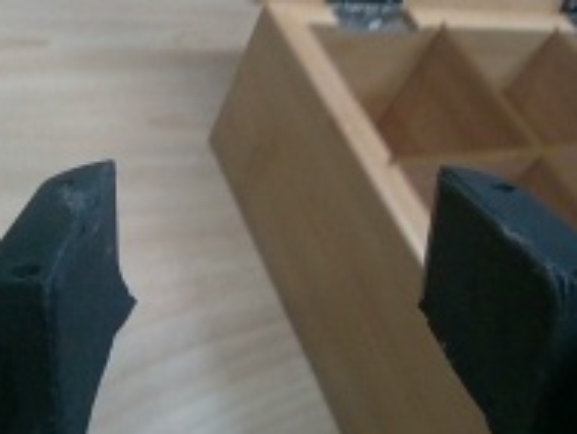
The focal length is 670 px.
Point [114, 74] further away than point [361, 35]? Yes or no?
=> Yes
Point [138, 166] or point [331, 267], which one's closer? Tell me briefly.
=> Point [331, 267] is nearer.
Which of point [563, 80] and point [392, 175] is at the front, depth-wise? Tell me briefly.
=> Pretty sure it's point [392, 175].
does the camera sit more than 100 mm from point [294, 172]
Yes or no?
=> Yes
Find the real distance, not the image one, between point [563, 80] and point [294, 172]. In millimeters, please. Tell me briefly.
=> About 150 mm apart.
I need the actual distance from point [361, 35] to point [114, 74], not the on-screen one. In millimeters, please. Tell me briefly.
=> About 115 mm.
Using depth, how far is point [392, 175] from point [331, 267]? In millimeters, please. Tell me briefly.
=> I get 39 mm.
